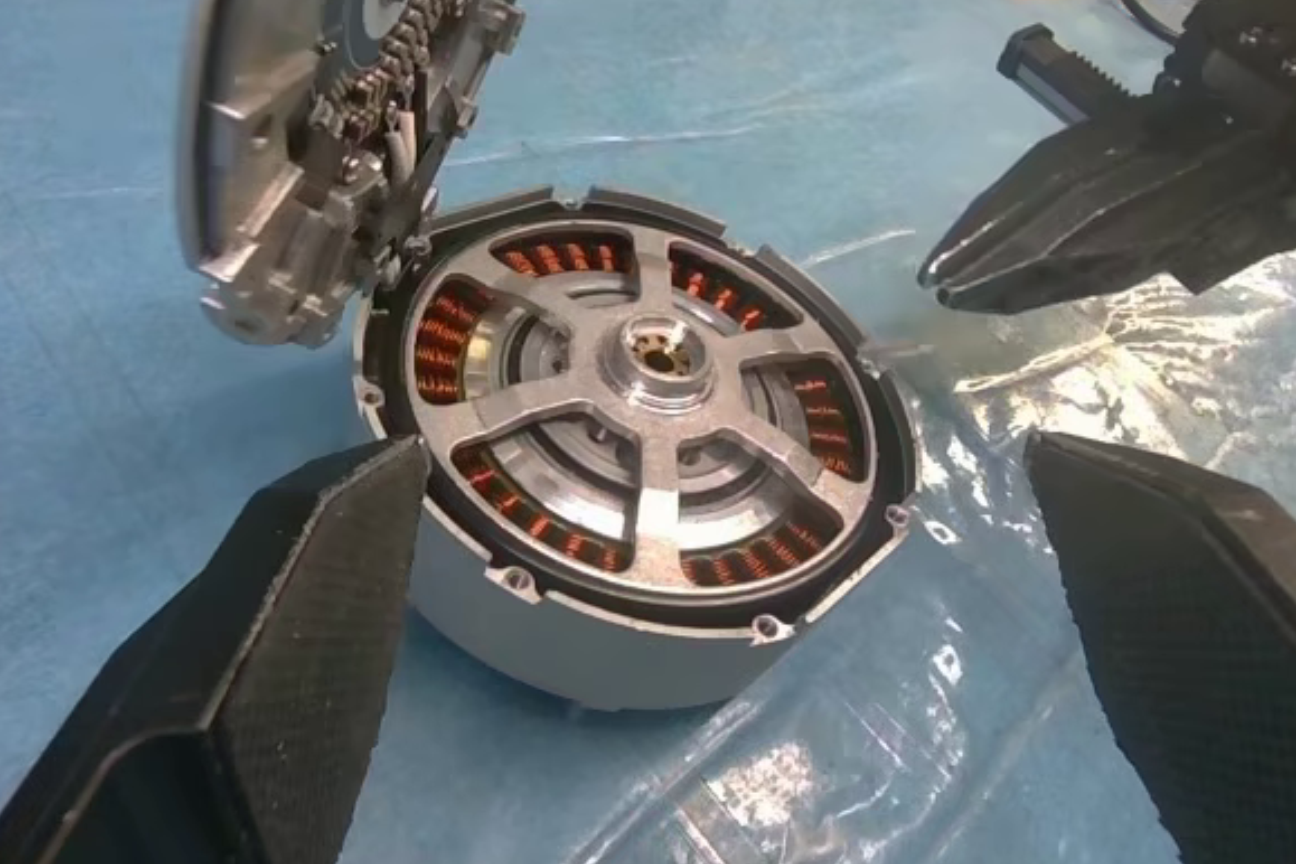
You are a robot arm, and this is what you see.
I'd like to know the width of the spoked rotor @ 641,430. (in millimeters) 81
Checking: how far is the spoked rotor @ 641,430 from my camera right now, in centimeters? 13.6
